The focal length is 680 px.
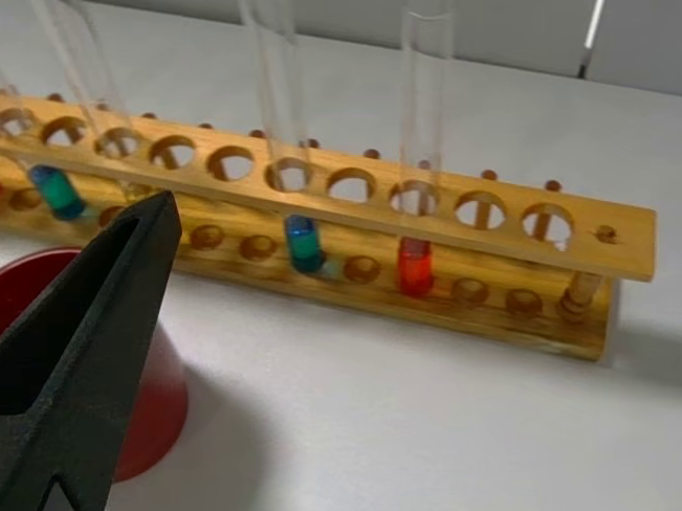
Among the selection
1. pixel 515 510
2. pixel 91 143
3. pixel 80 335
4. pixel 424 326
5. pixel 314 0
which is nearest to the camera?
pixel 80 335

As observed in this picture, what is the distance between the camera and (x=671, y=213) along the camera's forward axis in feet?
1.299

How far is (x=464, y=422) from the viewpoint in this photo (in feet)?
1.098

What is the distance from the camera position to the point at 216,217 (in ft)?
1.310

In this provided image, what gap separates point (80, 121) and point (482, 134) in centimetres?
24.3

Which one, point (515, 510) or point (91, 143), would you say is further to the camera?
point (91, 143)

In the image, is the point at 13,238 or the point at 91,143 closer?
the point at 91,143

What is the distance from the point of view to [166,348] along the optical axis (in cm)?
30.5

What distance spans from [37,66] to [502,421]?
16.43 inches

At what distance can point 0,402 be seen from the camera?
8.6cm

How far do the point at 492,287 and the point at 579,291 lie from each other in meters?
0.051

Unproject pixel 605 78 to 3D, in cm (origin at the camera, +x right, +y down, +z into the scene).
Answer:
(18.4, -12.4, 46.0)

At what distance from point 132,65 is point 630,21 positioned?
34.8 cm

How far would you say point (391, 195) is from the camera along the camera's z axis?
311 mm

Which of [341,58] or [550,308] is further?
[341,58]

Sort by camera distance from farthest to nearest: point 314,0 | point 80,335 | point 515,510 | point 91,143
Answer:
point 314,0 > point 91,143 > point 515,510 > point 80,335

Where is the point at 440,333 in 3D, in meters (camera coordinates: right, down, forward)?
(0.054, 0.041, 0.363)

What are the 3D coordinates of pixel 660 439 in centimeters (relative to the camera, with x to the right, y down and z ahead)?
(15.5, 8.9, 32.2)

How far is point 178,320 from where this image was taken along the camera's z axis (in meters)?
0.379

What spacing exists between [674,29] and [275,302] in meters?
0.301

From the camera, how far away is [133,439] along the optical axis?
29.8 cm

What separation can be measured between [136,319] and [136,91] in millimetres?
419

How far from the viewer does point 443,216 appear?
298 millimetres
